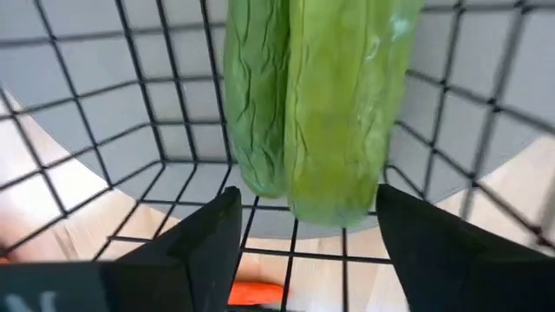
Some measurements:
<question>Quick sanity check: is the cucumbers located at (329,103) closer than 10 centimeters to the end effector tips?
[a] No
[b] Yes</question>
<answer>[b]</answer>
